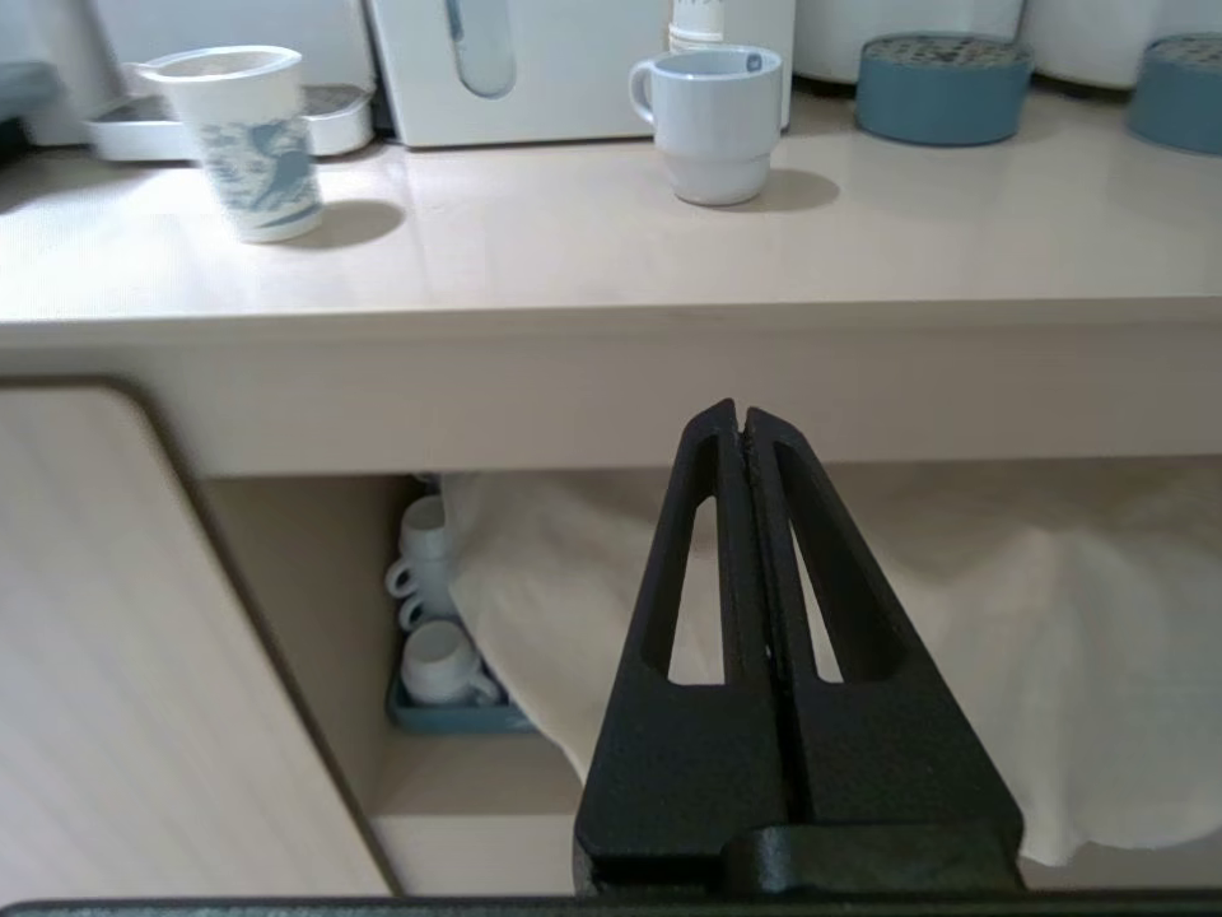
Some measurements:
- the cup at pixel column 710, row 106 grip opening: 7 cm
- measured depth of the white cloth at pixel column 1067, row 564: 67 cm
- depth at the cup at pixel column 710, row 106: 46 cm
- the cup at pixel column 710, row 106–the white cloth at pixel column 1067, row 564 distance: 46 cm
